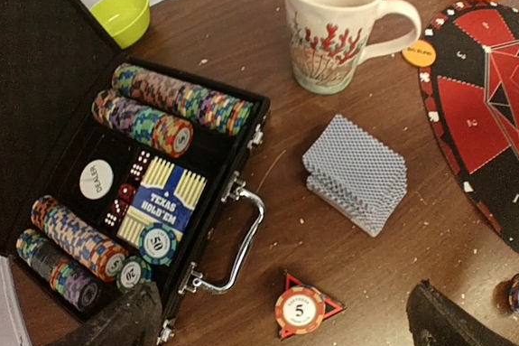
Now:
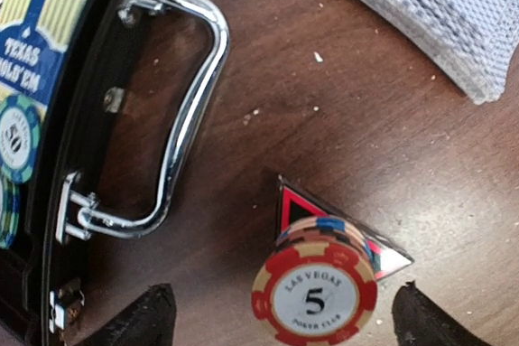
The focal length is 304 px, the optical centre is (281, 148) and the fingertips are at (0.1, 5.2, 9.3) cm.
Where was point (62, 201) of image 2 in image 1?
[188, 274]
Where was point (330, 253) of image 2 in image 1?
[304, 290]
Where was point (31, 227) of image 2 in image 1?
[169, 284]
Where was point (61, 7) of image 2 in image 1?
[189, 188]
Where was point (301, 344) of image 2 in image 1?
[295, 330]
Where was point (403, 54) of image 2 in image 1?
[339, 218]
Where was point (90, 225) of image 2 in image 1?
[198, 286]
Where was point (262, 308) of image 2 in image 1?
[279, 313]
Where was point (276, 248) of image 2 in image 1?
[284, 292]
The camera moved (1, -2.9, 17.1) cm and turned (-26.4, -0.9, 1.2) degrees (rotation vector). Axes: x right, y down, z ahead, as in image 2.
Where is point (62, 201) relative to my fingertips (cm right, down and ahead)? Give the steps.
Match in image 1: (188, 274)
Lens distortion: too large to triangulate
Depth ≈ 9.8 cm
Right of the camera ≈ -8.7 cm
Down from the camera ≈ 2.1 cm
From the fingertips = (right, down, depth) − fingertips = (-8.7, 2.1, 9.8) − (0.1, 5.2, 9.3) = (-8.8, -3.1, 0.5) cm
Between the fingers? no
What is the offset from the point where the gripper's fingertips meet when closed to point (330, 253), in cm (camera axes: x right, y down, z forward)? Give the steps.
Match in image 1: (304, 290)
Lens distortion: too large to triangulate
Depth ≈ 8.4 cm
Right of the camera = (x − centre x) × depth / focal length = (330 − 281) × 8.4 / 304 = 1.4 cm
Down from the camera = (y − centre y) × depth / focal length = (253 − 148) × 8.4 / 304 = 2.9 cm
From the fingertips = (right, down, depth) − fingertips = (1.4, 2.9, 8.4) − (0.1, 5.2, 9.3) = (1.3, -2.3, -0.9) cm
Between the fingers? no
